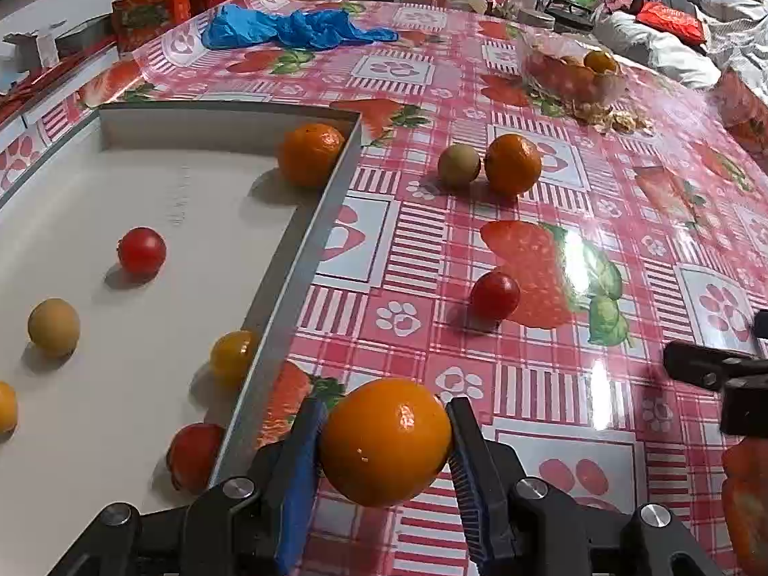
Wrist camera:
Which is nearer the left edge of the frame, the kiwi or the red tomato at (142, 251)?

The red tomato.

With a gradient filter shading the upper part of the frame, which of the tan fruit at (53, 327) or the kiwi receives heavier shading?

The kiwi.

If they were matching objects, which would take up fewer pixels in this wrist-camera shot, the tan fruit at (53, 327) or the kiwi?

The kiwi.

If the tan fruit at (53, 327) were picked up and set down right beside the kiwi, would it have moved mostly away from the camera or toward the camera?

Away from the camera.

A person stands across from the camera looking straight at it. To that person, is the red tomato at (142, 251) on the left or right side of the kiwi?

Right.

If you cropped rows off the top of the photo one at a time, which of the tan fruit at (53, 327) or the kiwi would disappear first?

The kiwi.

